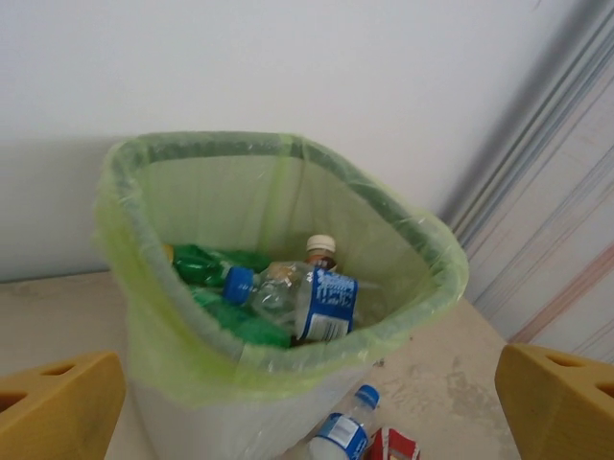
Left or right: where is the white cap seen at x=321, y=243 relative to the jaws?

Right

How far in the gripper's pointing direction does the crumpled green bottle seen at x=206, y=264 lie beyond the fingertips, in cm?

25.8 cm

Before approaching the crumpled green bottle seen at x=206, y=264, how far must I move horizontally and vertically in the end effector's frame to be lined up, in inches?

Left: 4.0 in / down: 5.1 in

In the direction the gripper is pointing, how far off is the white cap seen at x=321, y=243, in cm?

30.0 cm

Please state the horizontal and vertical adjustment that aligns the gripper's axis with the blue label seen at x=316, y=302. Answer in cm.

Right: 0.9 cm / down: 12.9 cm

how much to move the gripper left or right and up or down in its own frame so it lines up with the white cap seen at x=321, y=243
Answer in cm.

Right: 1.8 cm / down: 12.9 cm

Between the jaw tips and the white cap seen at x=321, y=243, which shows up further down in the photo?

The jaw tips

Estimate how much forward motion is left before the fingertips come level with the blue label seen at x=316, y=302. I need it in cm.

19.5 cm

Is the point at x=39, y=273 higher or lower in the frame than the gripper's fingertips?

Higher

